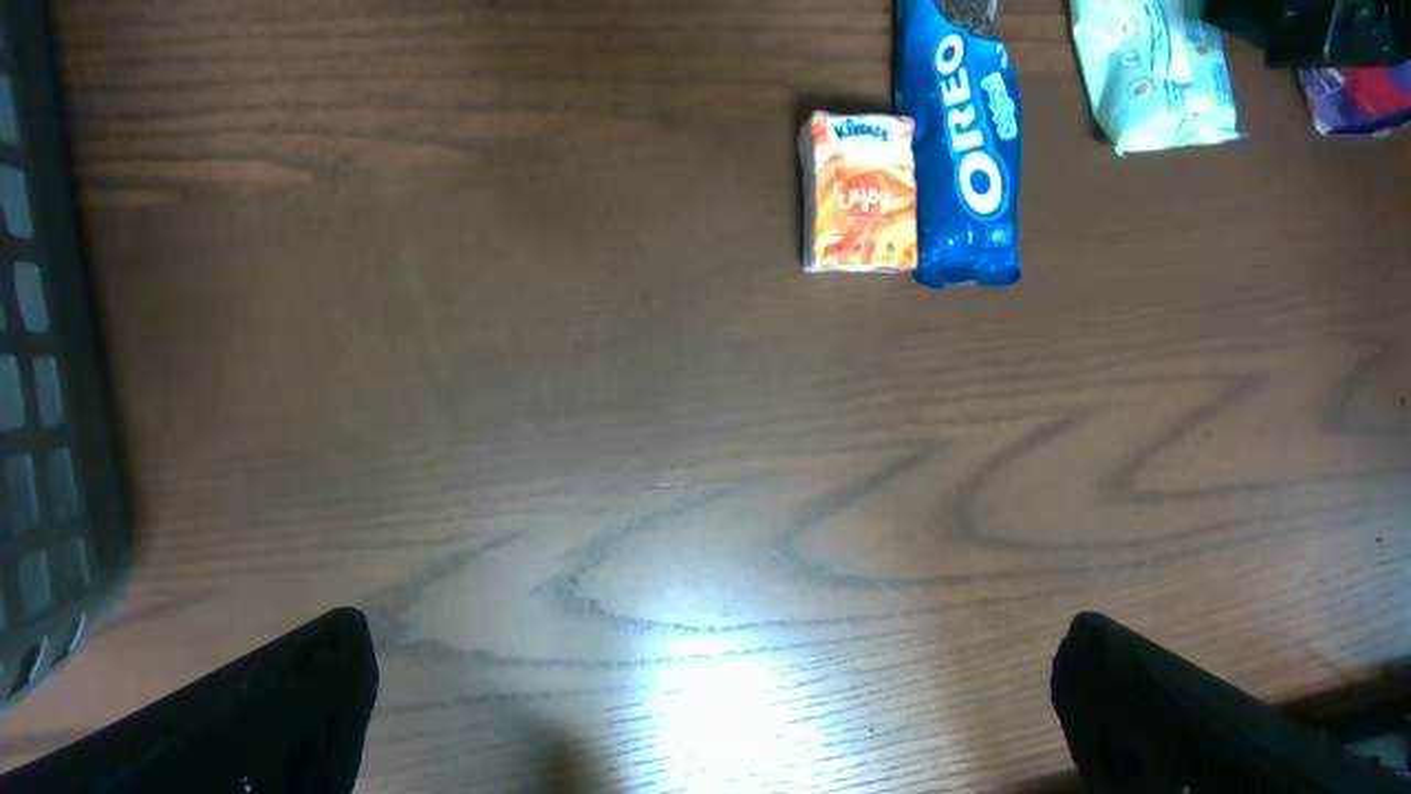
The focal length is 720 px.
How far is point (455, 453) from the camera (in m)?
0.34
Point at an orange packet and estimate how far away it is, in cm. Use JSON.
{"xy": [854, 146], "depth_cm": 33.7}
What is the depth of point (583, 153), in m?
0.35
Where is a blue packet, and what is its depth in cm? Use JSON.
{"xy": [957, 87], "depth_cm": 33.9}
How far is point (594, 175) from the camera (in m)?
0.35
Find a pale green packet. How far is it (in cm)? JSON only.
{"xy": [1149, 47], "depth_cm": 37.3}
